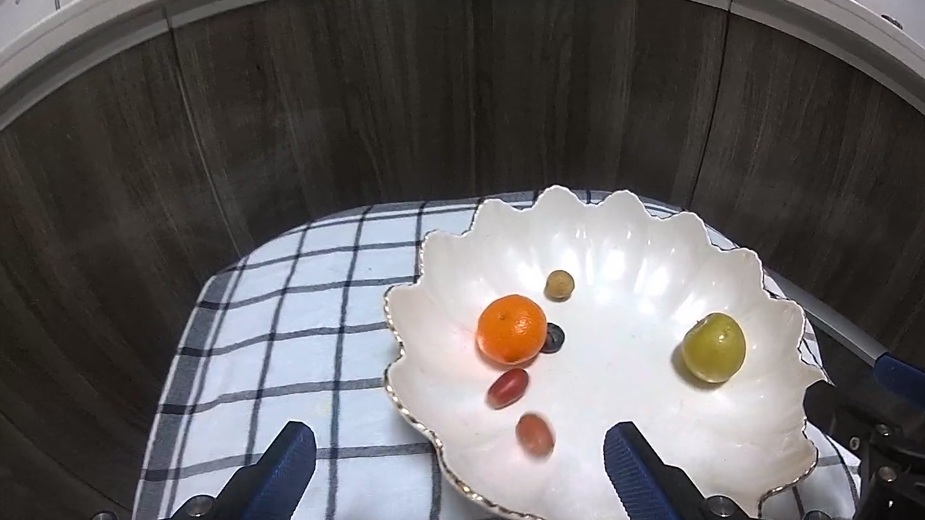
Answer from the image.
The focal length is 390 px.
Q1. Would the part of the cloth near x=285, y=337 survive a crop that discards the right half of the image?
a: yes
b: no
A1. a

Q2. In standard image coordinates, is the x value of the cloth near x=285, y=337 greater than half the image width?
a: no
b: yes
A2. a

